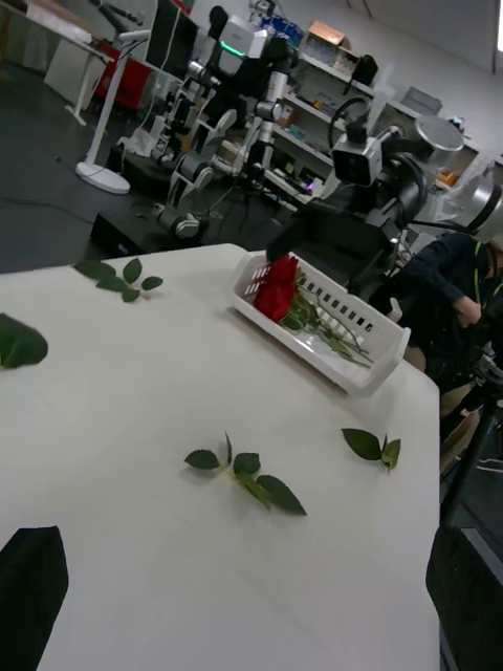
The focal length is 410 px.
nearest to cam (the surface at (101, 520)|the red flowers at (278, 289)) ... The surface at (101, 520)
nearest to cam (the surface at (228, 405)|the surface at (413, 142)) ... The surface at (413, 142)
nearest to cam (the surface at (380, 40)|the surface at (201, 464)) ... The surface at (201, 464)
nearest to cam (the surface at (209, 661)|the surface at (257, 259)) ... The surface at (209, 661)
